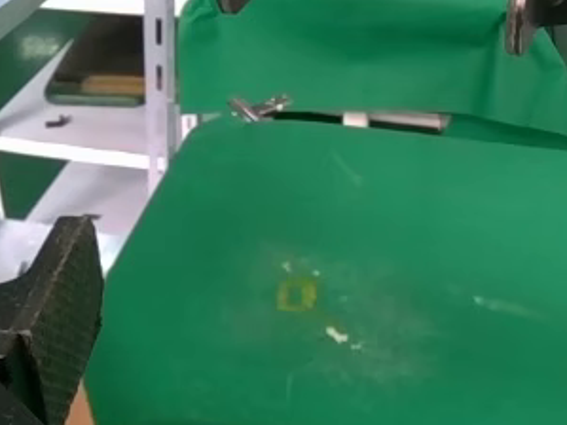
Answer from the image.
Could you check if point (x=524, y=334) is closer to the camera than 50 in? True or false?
true
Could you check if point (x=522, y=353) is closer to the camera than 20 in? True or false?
false
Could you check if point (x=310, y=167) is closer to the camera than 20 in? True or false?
false
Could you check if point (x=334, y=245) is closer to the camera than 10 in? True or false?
false
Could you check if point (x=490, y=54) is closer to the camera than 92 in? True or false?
true
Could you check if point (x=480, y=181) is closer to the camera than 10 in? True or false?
false
